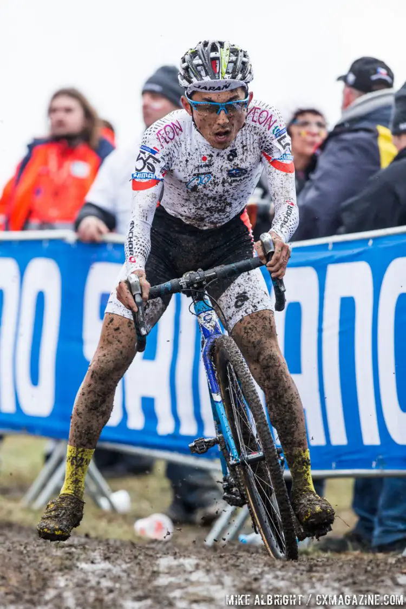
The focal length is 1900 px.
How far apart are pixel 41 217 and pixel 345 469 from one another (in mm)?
6353

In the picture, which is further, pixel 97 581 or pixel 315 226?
pixel 315 226

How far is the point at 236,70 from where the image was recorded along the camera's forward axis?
1140 centimetres

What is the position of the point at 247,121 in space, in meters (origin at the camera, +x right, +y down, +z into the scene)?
(0.27, -1.14, 11.86)

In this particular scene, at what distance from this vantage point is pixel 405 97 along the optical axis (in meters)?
14.7

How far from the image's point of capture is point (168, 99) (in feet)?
58.3

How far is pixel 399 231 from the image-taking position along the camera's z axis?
14070 millimetres

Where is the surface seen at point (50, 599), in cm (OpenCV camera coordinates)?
(-85, 164, 1057)

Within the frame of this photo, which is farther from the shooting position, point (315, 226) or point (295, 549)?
point (315, 226)

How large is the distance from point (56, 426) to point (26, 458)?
7.95 meters

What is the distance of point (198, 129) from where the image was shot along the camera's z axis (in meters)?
11.7

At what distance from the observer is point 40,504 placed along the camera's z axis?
59.0ft

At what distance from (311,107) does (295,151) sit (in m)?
0.44

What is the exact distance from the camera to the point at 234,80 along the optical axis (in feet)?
37.1

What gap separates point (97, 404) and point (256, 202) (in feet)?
18.6

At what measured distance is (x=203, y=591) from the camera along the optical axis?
10602 mm

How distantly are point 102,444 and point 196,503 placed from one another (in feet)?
3.39

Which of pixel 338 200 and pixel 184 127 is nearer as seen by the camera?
pixel 184 127

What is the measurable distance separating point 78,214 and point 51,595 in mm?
7661

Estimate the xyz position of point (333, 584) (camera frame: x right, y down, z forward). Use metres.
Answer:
(0.72, 1.56, 10.59)

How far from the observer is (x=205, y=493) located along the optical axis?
1772 centimetres
